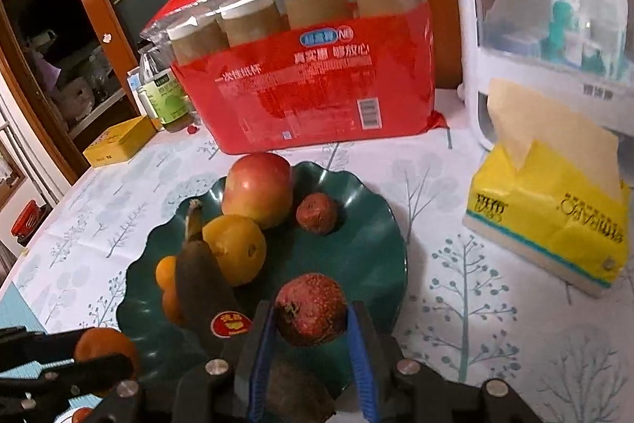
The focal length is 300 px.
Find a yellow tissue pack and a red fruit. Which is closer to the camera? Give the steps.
Yellow tissue pack: at (551, 222), depth: about 15.2 cm
Red fruit: at (312, 311), depth: about 11.5 cm
Depths: 11.5 < 15.2
Answer: red fruit
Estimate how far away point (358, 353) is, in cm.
9.5
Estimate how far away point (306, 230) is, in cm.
24.5
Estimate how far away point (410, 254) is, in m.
0.221
